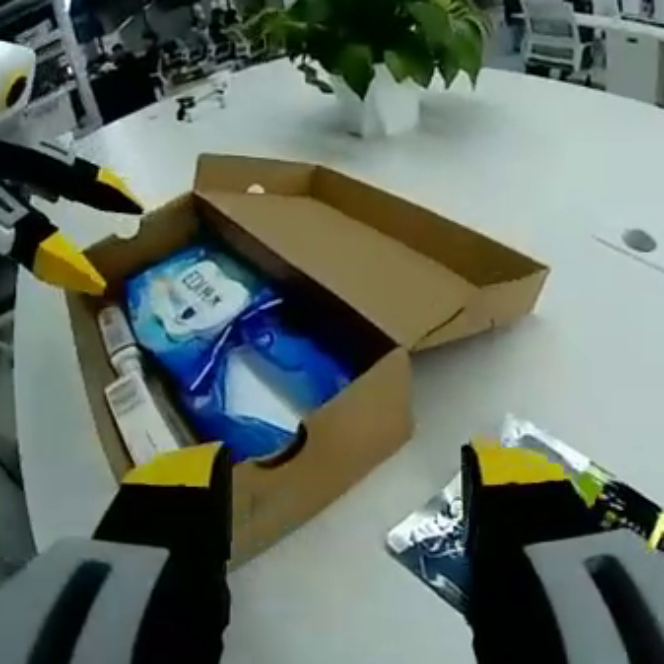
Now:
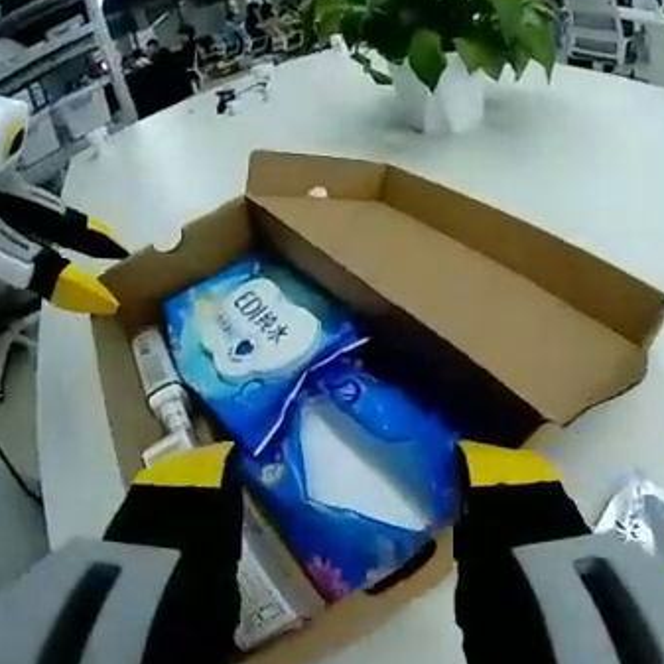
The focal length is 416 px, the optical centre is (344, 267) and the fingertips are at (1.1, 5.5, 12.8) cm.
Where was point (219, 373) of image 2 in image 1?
[167, 334]
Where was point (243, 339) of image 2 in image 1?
[188, 307]
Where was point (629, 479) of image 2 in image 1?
[509, 420]
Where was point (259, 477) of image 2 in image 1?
[191, 405]
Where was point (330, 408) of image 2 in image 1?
[249, 353]
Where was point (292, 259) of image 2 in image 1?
[231, 244]
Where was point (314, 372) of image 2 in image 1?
[238, 326]
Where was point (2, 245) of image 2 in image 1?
out of view
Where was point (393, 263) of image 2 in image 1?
[306, 242]
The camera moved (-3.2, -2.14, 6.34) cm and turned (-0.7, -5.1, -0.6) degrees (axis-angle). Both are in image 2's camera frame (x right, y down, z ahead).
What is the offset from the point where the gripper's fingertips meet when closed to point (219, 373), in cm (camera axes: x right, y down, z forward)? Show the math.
Match in image 1: (167, 334)
Lens distortion: noticeable, but triangulation still works here
With the camera's turn undone = (167, 334) rotated by (0.7, 5.1, 0.6) degrees = (209, 325)
Disparity in y = 325 - 373 = -48 px
Pixels from centre = 325 - 267 = 58 px
Depth = (focal length · move down - pixels from centre · move ahead) / disparity = (416 · (-2.14) - 58 · 6.34) / (-48) = (-890.24 - 367.72) / (-48) = -1257.96 / (-48) = 26.2 cm
Right of the camera ≈ -8.3 cm
Down from the camera ≈ 7.1 cm
From the fingertips = (right, down, depth) - fingertips = (-8.3, 7.1, 26.2) - (1.1, 5.5, 12.8) = (-9.4, 1.6, 13.4) cm
Between the fingers? no
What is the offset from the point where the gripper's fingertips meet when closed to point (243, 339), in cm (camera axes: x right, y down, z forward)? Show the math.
Match in image 1: (188, 307)
Lens distortion: small
With the camera's turn undone = (188, 307) rotated by (0.7, 5.1, 0.6) degrees = (229, 299)
Disparity in y = 299 - 339 = -40 px
Pixels from centre = 299 - 267 = 32 px
Depth = (focal length · move down - pixels from centre · move ahead) / disparity = (416 · (-2.14) - 32 · 6.34) / (-40) = (-890.24 - 202.88) / (-40) = -1093.12 / (-40) = 27.3 cm
Right of the camera ≈ -6.8 cm
Down from the camera ≈ 4.9 cm
From the fingertips = (right, down, depth) - fingertips = (-6.8, 4.9, 27.3) - (1.1, 5.5, 12.8) = (-7.9, -0.6, 14.5) cm
Between the fingers? no
